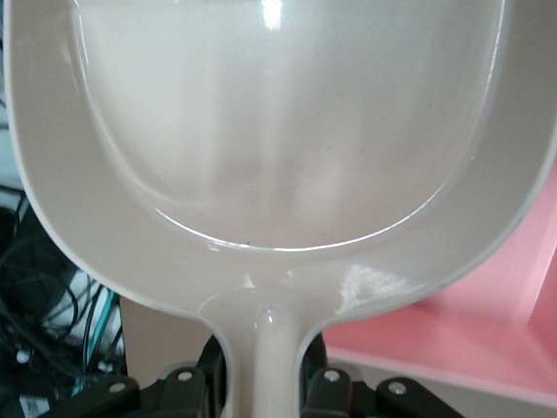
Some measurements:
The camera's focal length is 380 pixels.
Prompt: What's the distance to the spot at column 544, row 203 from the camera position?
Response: 348 millimeters

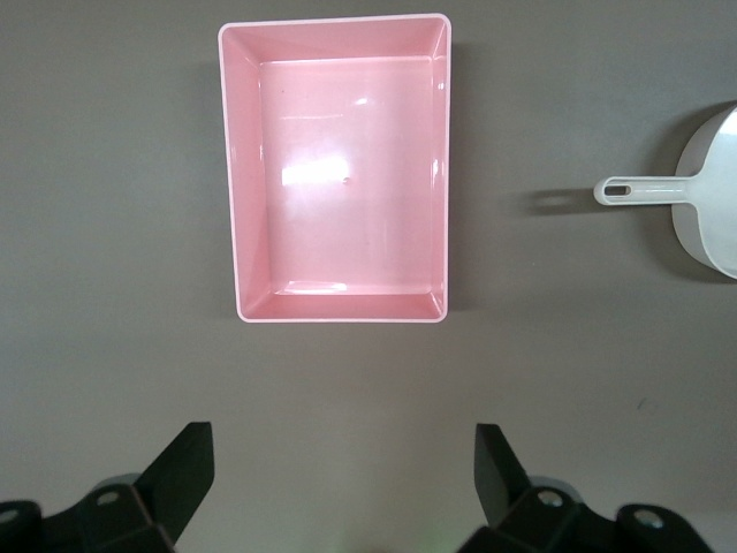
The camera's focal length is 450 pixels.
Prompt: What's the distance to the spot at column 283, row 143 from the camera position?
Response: 576 millimeters

